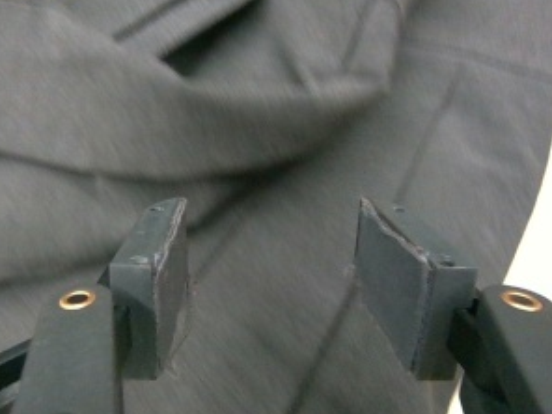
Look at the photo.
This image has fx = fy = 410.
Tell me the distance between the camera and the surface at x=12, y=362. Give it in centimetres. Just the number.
6.1

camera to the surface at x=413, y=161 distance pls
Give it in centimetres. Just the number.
19.3

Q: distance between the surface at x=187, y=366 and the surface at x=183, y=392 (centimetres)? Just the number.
0.9

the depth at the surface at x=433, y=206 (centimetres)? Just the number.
18.2

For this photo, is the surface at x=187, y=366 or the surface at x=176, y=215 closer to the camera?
surface at x=176, y=215

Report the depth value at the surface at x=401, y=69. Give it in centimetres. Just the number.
22.0

